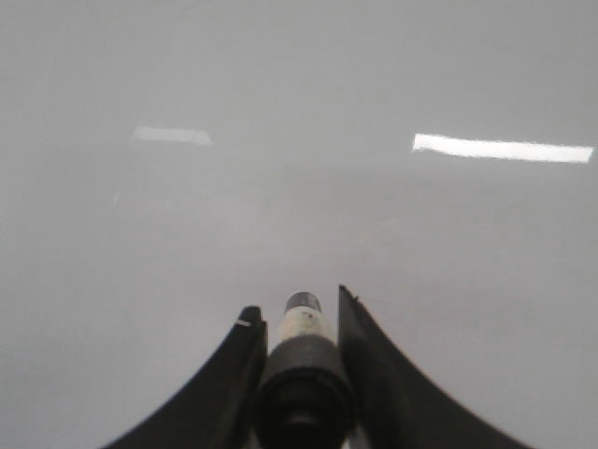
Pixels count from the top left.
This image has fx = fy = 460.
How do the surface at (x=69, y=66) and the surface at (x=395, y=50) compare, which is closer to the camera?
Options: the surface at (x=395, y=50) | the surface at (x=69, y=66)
the surface at (x=395, y=50)
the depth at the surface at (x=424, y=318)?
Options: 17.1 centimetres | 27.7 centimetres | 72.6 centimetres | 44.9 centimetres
27.7 centimetres
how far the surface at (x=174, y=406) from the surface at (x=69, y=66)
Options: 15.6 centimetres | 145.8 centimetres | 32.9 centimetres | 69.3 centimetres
32.9 centimetres
